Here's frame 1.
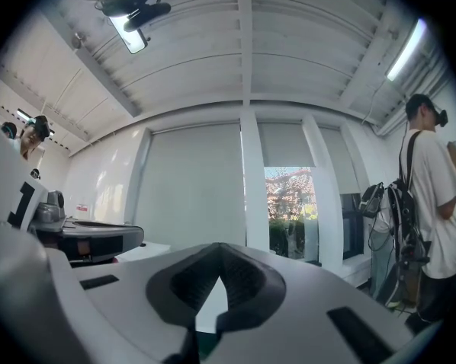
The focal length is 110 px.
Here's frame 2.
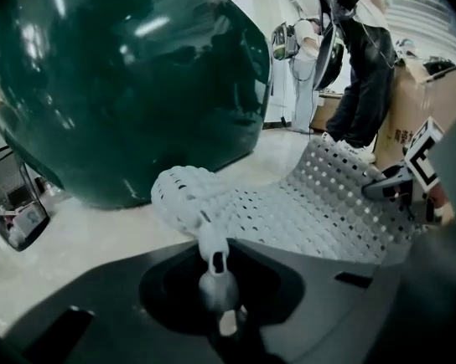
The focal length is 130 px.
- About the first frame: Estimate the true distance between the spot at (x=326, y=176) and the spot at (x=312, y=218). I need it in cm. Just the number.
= 56
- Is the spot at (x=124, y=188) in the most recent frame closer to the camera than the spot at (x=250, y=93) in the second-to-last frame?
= Yes.
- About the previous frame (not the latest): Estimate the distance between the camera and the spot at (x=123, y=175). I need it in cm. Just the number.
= 130
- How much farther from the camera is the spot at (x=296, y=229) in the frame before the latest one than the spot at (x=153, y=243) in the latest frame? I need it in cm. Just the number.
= 107
